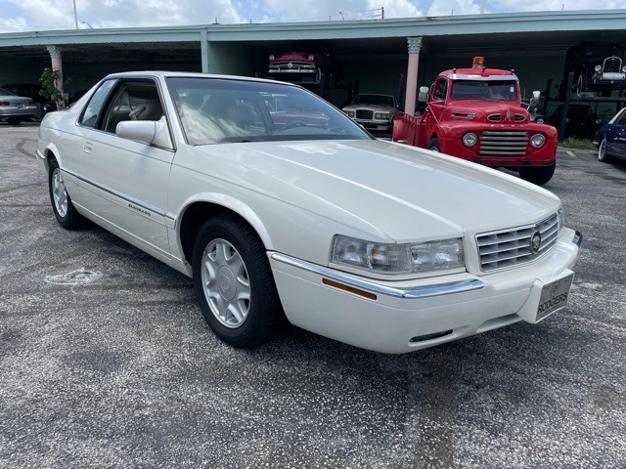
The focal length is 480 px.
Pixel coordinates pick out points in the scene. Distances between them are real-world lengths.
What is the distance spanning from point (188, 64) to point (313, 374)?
2776 centimetres

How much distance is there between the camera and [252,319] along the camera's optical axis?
2.42m

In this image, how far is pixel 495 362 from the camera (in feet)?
8.66

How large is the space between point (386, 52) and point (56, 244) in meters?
20.7

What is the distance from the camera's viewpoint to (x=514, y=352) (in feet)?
9.02

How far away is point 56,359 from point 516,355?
2502 millimetres

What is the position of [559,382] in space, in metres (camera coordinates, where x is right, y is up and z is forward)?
(1.26, -0.76, 2.46)

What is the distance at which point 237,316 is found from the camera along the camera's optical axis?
2594mm

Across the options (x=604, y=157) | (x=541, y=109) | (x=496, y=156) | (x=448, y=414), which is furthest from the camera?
(x=541, y=109)

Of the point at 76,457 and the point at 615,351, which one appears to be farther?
the point at 615,351

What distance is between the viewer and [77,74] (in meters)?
30.2

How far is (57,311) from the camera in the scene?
120 inches

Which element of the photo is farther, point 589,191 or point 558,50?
point 558,50

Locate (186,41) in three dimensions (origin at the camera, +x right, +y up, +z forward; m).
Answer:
(-4.58, 6.99, 17.39)

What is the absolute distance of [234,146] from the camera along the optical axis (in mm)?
2758

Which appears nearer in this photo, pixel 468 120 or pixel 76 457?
pixel 76 457

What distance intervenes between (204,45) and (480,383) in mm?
16777

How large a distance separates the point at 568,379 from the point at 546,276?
0.61 meters

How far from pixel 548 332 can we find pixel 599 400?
706 millimetres

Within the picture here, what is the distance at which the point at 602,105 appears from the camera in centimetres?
2188

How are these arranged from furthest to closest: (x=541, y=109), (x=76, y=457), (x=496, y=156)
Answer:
(x=541, y=109)
(x=496, y=156)
(x=76, y=457)

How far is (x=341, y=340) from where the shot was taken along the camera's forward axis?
7.07 feet

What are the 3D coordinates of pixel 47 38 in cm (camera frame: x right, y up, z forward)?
(-1042, 769, 1886)
